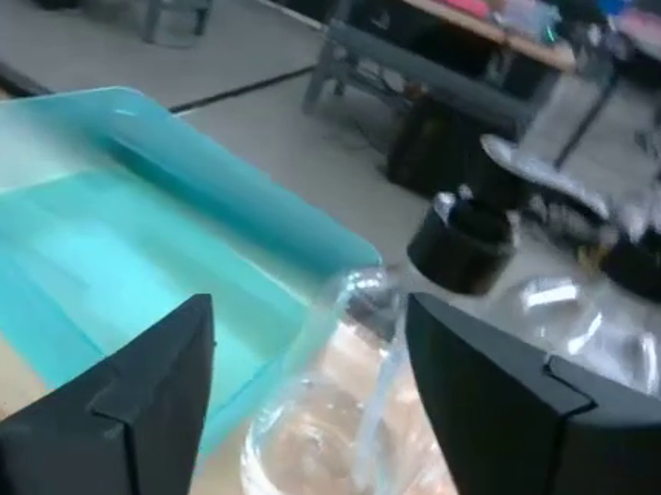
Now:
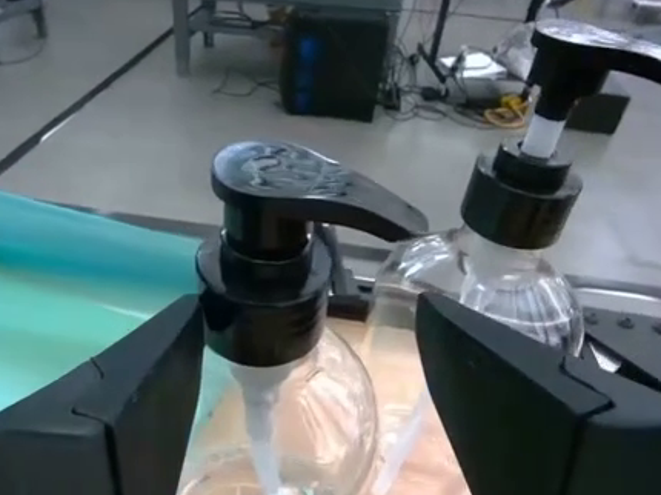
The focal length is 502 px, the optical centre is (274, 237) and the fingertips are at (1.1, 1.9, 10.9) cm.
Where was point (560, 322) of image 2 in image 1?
[644, 383]
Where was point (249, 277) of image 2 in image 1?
[460, 220]
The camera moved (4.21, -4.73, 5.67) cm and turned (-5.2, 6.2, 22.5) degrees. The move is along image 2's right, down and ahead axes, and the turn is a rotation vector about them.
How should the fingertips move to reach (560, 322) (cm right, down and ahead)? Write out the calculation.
In image 1: (644, 383)
Lens distortion: small
Corrected for the turn = (644, 383) rotated by (5.2, -6.2, -22.5) degrees = (581, 198)
Parallax in y = 198 - 322 = -124 px
Pixels from centre = 198 - 237 = -39 px
Depth = (focal length * move down - pixels from centre * move ahead) / parallax = (502 * (-4.73) - (-39) * 5.67) / (-124) = (-2374.46 - (-221.13)) / (-124) = -2153.33 / (-124) = 17.4 cm
Right of the camera = (x - centre x) * depth / focal length = (560 - 274) * 17.4 / 502 = 9.9 cm
Down from the camera = (y - centre y) * depth / focal length = (322 - 237) * 17.4 / 502 = 2.9 cm
Offset = (right, down, depth) - fingertips = (9.9, 2.9, 17.4) - (1.1, 1.9, 10.9) = (8.8, 1.0, 6.5) cm
Would closing now pinch that exact spot? no
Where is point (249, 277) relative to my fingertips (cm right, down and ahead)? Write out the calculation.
In image 1: (460, 220)
Lens distortion: small
Corrected for the turn = (460, 220) rotated by (5.2, -6.2, -22.5) degrees = (375, 118)
Parallax in y = 118 - 277 = -159 px
Pixels from centre = 118 - 237 = -119 px
Depth = (focal length * move down - pixels from centre * move ahead) / parallax = (502 * (-4.73) - (-119) * 5.67) / (-159) = (-2374.46 - (-674.73)) / (-159) = -1699.73 / (-159) = 10.7 cm
Right of the camera = (x - centre x) * depth / focal length = (249 - 274) * 10.7 / 502 = -0.5 cm
Down from the camera = (y - centre y) * depth / focal length = (277 - 237) * 10.7 / 502 = 0.9 cm
Offset = (right, down, depth) - fingertips = (-0.5, 0.9, 10.7) - (1.1, 1.9, 10.9) = (-1.6, -1.0, -0.2) cm
Would closing now pinch that exact spot? maybe
